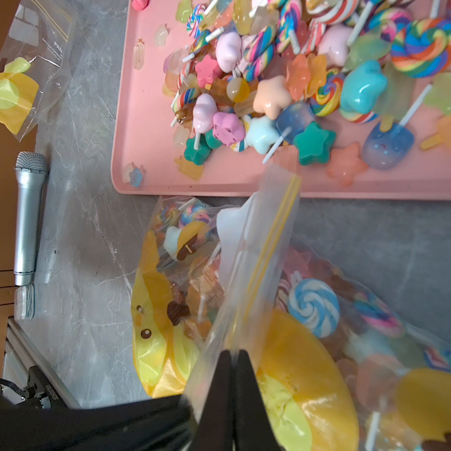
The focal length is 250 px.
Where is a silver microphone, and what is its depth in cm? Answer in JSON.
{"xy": [30, 168], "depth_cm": 45.4}
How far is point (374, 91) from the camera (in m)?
0.122
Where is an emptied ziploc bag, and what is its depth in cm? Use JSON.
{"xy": [30, 74], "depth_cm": 41.5}
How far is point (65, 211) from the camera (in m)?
0.418
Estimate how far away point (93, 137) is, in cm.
37.3
